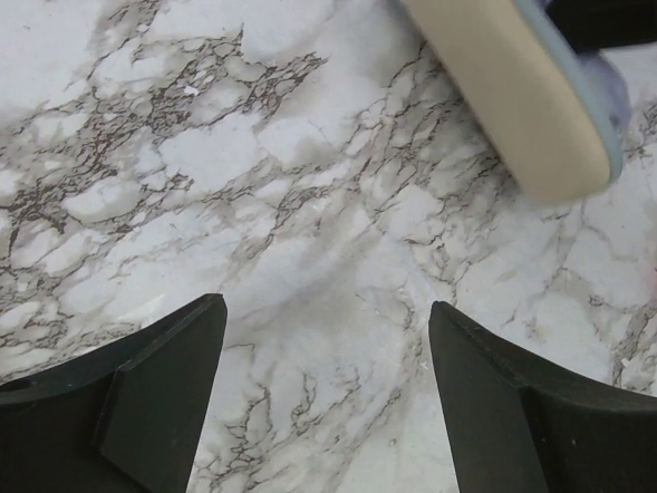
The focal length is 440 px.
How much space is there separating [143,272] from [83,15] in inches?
6.22

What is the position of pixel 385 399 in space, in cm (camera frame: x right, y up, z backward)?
(3.6, -9.6, -26.9)

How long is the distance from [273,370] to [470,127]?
217 mm

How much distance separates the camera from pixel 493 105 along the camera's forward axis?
0.863 feet

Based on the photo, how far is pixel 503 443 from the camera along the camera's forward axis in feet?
0.263

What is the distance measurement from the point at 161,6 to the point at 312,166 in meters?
0.136

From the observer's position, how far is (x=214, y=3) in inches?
11.21

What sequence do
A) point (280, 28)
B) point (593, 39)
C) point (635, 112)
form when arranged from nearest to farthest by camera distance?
1. point (593, 39)
2. point (280, 28)
3. point (635, 112)

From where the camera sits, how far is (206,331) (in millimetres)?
131

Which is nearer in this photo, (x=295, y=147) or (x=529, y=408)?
(x=529, y=408)

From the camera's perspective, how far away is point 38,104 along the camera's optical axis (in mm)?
250

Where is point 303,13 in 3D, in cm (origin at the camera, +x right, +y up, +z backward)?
(-1.7, 15.7, -29.9)

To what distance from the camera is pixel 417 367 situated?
10.91 inches

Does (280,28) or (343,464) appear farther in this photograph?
(280,28)

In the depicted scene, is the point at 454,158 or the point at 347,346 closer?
the point at 347,346

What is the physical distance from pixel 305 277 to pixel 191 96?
0.429 ft

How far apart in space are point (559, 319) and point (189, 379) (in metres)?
0.281

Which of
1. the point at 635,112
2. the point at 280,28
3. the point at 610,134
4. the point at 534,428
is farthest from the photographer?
the point at 635,112

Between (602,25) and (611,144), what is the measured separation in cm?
8.0

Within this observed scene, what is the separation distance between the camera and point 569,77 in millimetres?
220

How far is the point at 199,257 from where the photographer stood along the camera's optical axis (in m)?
0.257

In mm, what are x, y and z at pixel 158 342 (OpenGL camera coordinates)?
(-39, -22, -99)

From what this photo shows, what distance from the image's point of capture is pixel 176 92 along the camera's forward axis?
0.884 ft
